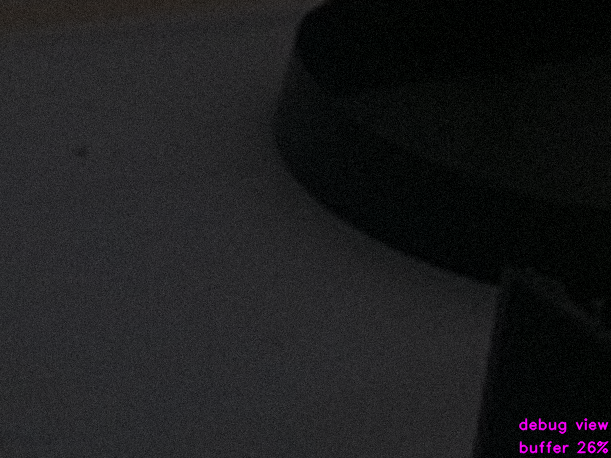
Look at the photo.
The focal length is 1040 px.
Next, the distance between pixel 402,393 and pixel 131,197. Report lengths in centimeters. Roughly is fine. 10
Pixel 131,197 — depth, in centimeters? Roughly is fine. 32
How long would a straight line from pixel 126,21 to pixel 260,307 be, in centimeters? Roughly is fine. 19
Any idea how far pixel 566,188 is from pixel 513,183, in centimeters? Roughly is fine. 2
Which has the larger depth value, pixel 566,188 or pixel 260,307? pixel 566,188
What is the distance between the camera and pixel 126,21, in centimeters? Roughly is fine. 43
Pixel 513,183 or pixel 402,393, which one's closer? pixel 402,393
